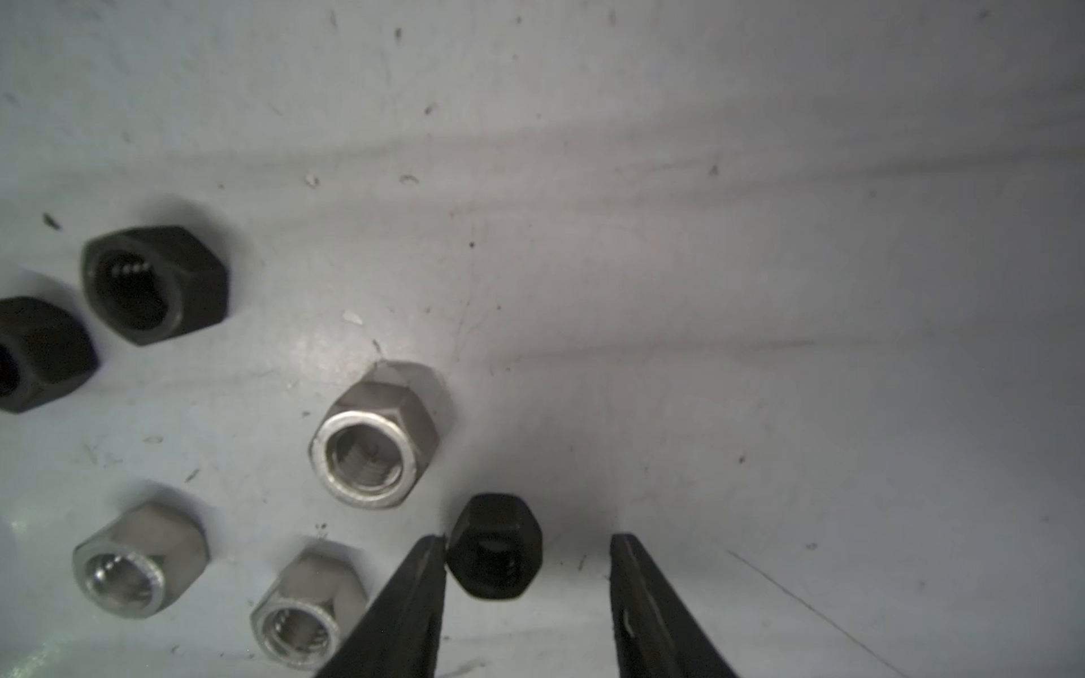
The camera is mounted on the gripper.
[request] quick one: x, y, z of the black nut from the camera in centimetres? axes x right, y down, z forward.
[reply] (-0.8, 4.6, 9.0)
